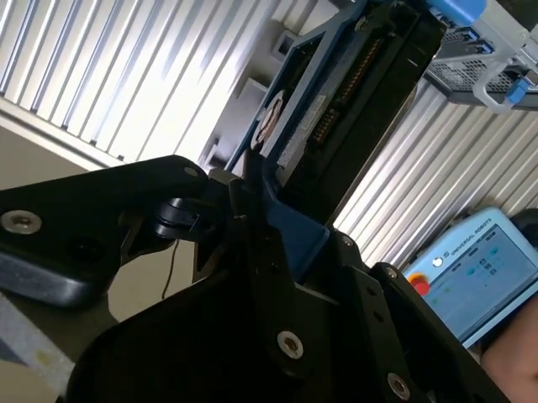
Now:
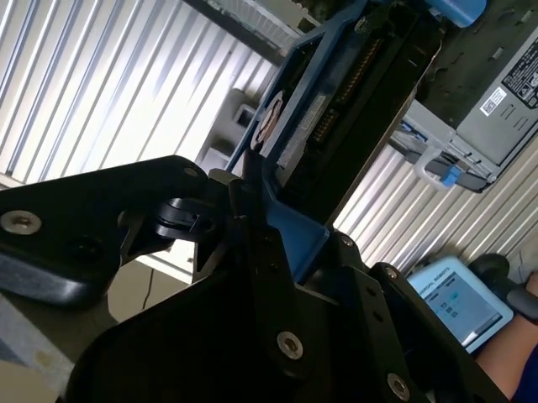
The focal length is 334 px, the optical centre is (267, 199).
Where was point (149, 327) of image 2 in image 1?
on the gripper
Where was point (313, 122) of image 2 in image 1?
moved
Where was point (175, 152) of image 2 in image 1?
[206, 89]
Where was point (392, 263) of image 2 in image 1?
[429, 216]
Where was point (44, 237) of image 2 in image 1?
on the gripper
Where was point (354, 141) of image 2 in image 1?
moved
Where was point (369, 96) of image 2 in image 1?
moved
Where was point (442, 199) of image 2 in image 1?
[484, 147]
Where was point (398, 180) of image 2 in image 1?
[438, 125]
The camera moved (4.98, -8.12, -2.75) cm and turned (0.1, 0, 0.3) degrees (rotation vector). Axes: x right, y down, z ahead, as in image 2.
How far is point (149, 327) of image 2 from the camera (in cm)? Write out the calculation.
Match in image 1: it moves with the camera, so can't triangulate
Estimated depth ≈ 6.6 cm
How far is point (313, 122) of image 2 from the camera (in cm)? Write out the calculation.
Match in image 1: it moved, so can't triangulate
Estimated depth ≈ 13.1 cm
